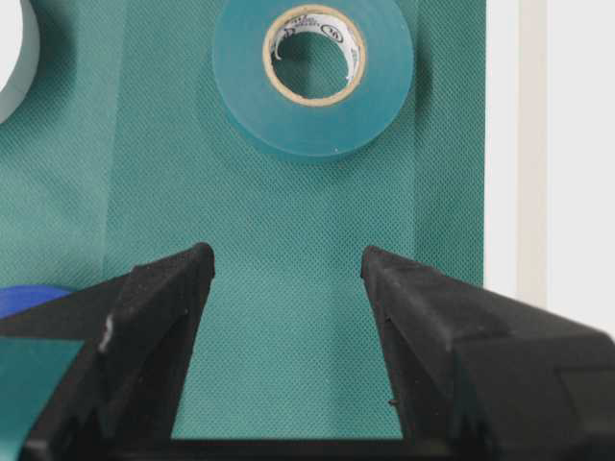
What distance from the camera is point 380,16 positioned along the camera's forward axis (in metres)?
0.225

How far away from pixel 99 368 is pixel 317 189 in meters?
0.161

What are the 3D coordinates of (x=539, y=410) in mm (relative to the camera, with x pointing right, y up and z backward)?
(30, -22, -79)

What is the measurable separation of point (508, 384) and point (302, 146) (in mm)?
150

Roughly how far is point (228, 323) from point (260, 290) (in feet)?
0.056

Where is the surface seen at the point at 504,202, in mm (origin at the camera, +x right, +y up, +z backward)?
(65, 12, -202)

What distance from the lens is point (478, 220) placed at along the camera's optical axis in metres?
0.243

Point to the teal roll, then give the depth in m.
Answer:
(312, 72), 0.238 m

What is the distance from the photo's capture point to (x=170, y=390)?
0.400 feet

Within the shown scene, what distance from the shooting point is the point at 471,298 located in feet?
0.357

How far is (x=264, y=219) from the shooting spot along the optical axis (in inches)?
9.20

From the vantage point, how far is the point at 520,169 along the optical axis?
24.4cm

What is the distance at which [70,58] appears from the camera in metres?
0.229

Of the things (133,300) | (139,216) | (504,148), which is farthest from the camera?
(139,216)

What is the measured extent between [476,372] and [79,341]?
55 millimetres

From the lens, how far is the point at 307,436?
232mm

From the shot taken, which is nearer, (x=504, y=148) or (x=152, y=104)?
(x=504, y=148)

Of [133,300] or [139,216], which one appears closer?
[133,300]
